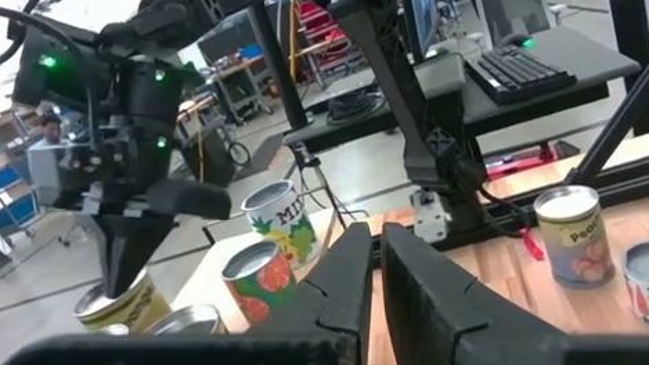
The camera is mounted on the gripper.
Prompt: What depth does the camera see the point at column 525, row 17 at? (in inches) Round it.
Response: 127 inches.

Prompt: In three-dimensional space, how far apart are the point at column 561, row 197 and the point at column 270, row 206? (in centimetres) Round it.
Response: 33 centimetres.

